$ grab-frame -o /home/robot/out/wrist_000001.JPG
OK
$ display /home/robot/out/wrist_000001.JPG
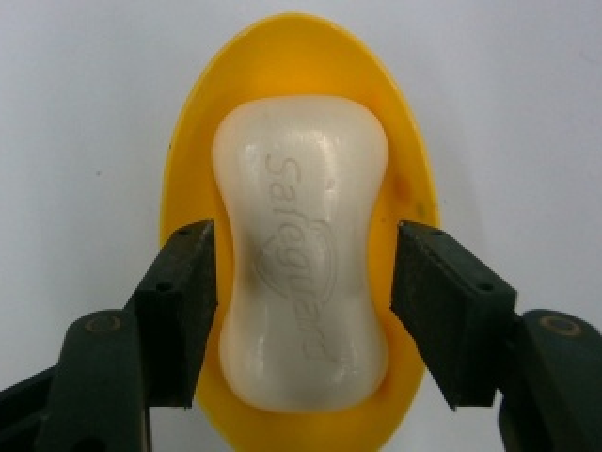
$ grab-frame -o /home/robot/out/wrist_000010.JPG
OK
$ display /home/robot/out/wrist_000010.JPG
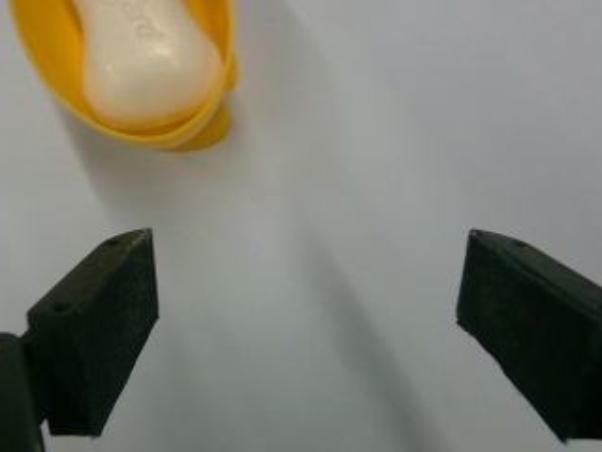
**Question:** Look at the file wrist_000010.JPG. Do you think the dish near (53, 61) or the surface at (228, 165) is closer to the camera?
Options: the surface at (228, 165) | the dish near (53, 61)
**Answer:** the dish near (53, 61)

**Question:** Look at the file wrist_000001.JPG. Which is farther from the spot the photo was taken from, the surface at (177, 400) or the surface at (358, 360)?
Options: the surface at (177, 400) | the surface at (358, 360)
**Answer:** the surface at (358, 360)

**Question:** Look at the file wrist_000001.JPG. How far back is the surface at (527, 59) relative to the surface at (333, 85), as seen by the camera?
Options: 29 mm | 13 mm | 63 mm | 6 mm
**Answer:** 29 mm

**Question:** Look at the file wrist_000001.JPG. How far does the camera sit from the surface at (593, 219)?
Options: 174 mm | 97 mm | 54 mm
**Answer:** 174 mm

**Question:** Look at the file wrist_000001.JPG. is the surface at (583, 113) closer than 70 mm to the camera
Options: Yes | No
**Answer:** No

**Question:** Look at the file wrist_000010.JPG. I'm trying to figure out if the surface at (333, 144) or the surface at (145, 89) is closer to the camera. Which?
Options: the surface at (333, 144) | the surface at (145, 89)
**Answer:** the surface at (145, 89)

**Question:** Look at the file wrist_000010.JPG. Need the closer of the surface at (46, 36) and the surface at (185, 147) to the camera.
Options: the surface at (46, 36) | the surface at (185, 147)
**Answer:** the surface at (46, 36)

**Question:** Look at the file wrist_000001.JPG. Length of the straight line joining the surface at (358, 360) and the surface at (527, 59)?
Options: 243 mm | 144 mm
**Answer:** 144 mm

